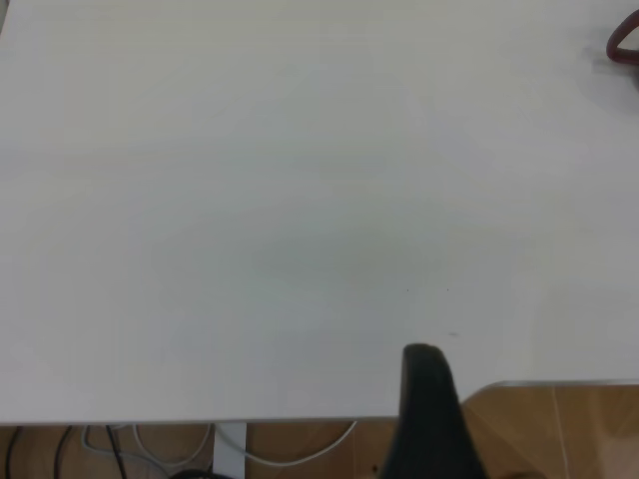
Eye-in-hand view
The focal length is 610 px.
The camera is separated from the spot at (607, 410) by 1.227m.
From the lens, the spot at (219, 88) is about 0.572m away.
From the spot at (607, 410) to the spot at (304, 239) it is 0.980m.
